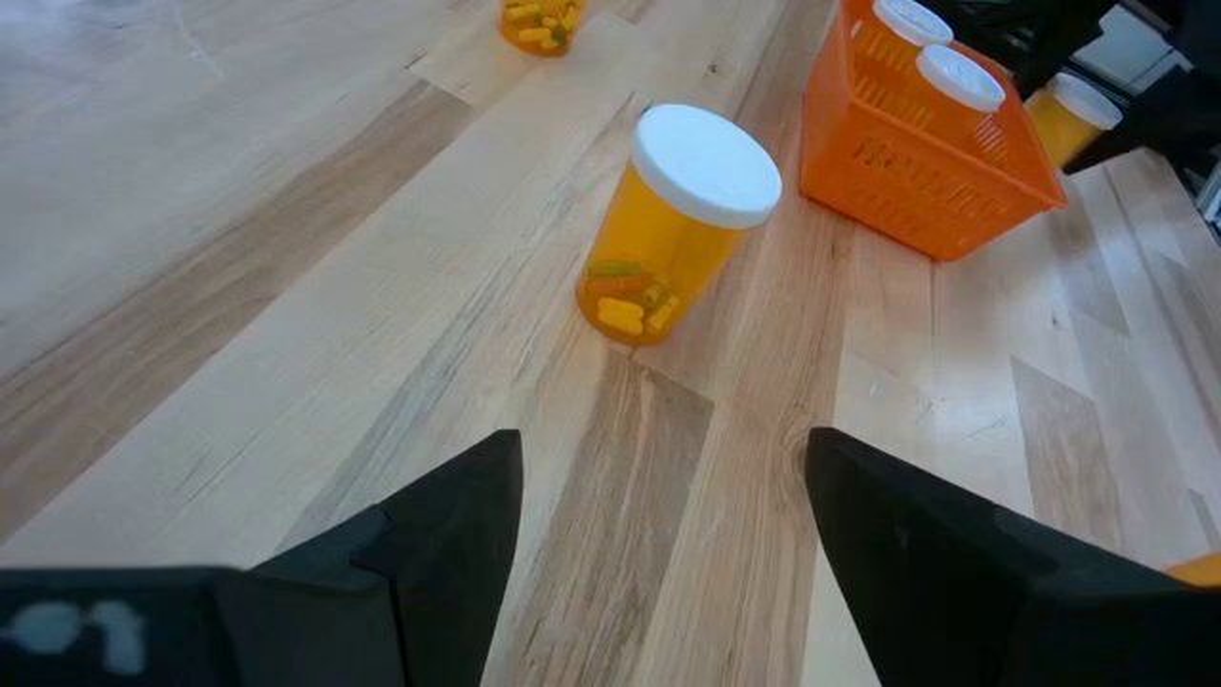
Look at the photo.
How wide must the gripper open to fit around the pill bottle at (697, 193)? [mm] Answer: 39 mm wide.
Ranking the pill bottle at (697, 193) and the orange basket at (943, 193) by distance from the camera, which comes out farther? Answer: Farther: the orange basket
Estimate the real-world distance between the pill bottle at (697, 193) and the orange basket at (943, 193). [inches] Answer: They're about 7.1 in apart.
